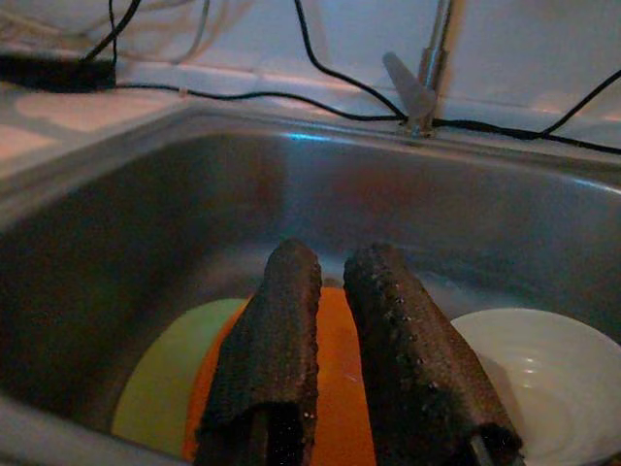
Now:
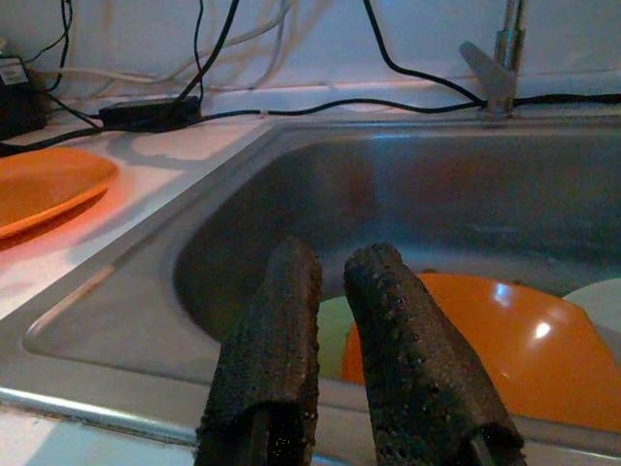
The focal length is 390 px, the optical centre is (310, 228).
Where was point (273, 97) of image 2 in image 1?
[196, 76]
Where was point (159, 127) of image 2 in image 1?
[59, 87]
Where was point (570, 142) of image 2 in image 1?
[477, 170]
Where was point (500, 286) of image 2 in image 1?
hidden
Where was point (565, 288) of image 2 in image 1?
[457, 312]
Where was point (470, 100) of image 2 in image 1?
[393, 113]
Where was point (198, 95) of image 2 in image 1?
[110, 59]
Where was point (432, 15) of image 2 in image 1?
[366, 19]
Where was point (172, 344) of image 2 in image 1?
out of view
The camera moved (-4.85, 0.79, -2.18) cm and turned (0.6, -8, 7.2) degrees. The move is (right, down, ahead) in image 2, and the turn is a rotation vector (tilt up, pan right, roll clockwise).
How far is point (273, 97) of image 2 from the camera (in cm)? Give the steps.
Match in image 1: (196, 76)
Lens distortion: small
With the camera's turn undone = (196, 76) rotated by (-0.6, 8, -7.2) degrees = (236, 97)
Disparity in x = 236 − 273 = -37 px
Pixels from centre = 236 − 310 = -74 px
Depth = (focal length × move right − pixels from centre × move ahead) / disparity = (390 × (-4.85) − (-74) × (-2.18)) / (-37) = (-1891.5 − 161.32) / (-37) = -2052.82 / (-37) = 55.5 cm
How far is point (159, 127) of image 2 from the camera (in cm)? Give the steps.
Match in image 1: (59, 87)
Lens distortion: small
With the camera's turn undone = (59, 87) rotated by (-0.6, 8, -7.2) degrees = (117, 129)
Disparity in x = 117 − 159 = -42 px
Pixels from centre = 117 − 310 = -193 px
Depth = (focal length × move right − pixels from centre × move ahead) / disparity = (390 × (-4.85) − (-193) × (-2.18)) / (-42) = (-1891.5 − 420.74) / (-42) = -2312.24 / (-42) = 55.1 cm
